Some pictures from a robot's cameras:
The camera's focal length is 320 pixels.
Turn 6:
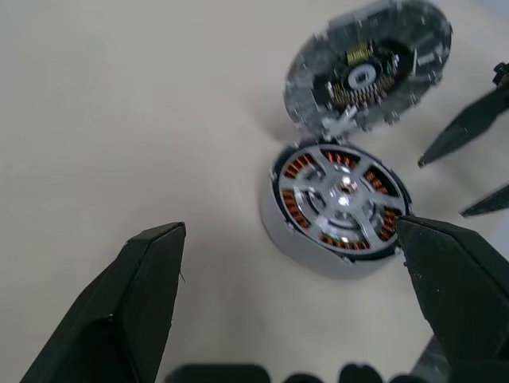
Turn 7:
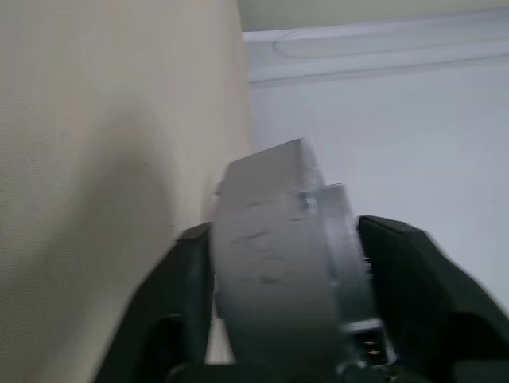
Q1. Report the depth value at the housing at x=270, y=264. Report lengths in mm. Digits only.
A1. 75

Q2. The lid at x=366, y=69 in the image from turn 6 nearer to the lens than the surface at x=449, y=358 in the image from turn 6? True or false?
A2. false

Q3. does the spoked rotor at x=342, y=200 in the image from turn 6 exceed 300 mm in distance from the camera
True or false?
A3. false

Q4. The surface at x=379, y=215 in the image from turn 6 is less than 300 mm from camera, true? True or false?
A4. true

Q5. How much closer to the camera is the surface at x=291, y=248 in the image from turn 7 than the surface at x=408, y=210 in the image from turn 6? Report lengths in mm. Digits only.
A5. 106

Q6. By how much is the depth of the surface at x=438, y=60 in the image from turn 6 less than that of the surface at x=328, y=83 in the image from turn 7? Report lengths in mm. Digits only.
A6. 736

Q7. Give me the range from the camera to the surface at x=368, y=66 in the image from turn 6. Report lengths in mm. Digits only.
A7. 167

